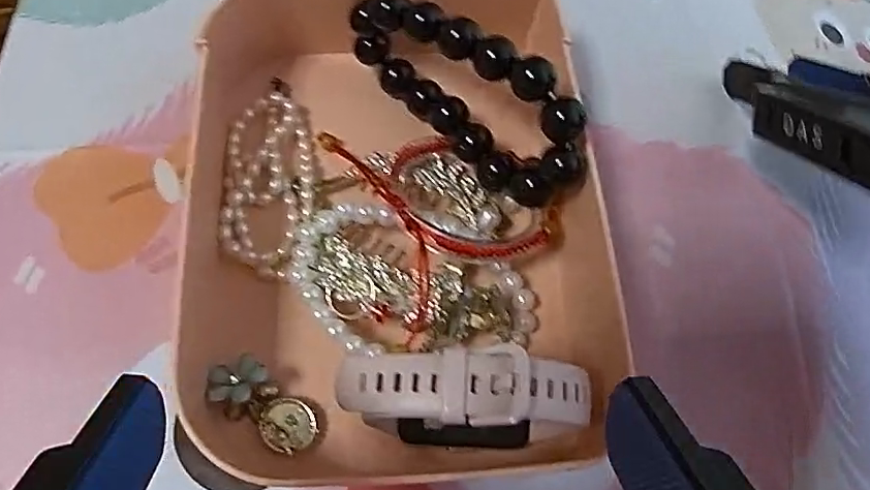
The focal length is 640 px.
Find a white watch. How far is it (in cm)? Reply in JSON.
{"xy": [459, 394], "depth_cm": 15.2}
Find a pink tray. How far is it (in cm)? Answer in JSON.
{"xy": [280, 26], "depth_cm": 24.3}
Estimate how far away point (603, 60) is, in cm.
27.2
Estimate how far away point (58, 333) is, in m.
0.21
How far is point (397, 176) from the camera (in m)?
0.23
